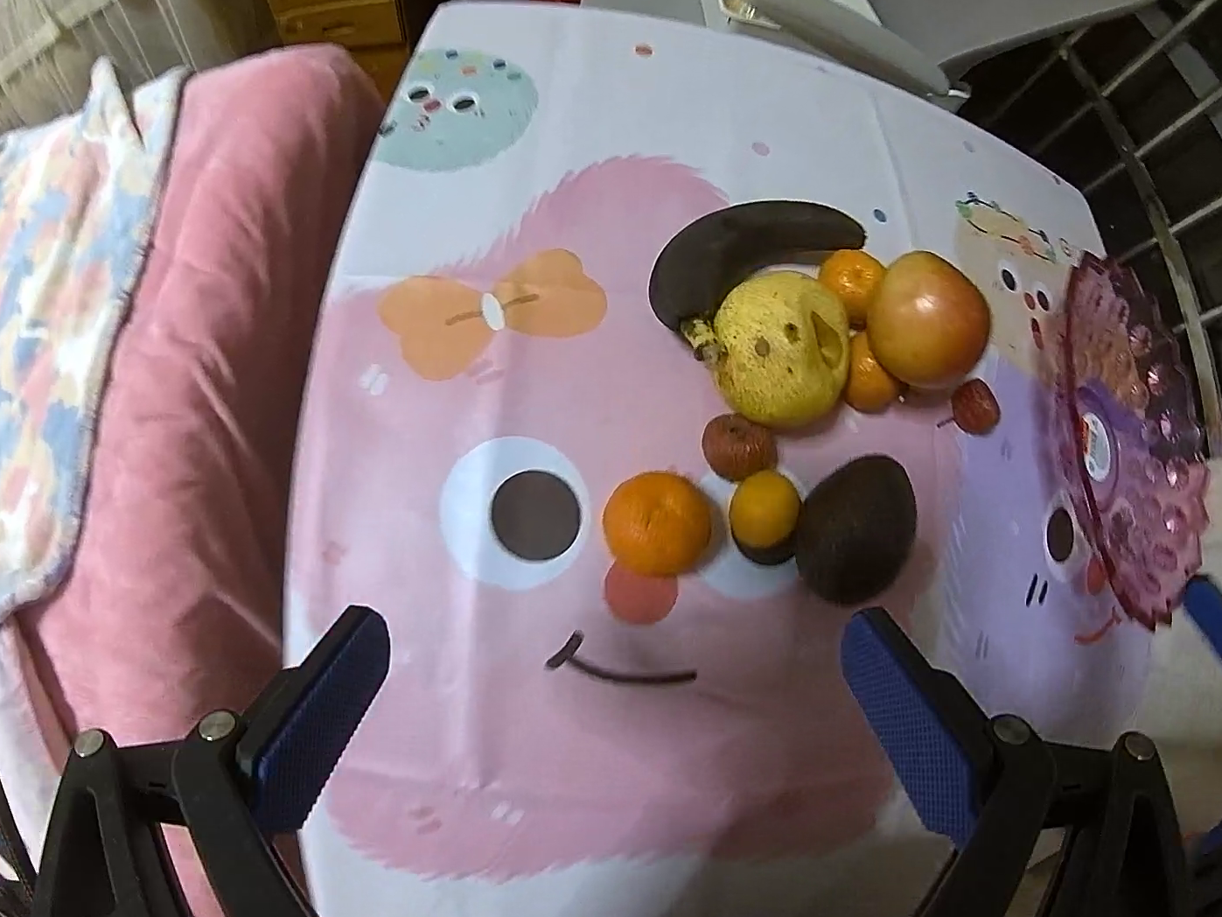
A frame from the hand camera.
### If the large orange at (654, 515) stays put, which way does the dark avocado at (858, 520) go to reach it, right or left?
left

### In the image, does the large orange at (654, 515) appear up or down from the yellow pear?
down

### Image-space vertical direction needed to move the dark avocado onto the yellow pear: up or down?
up

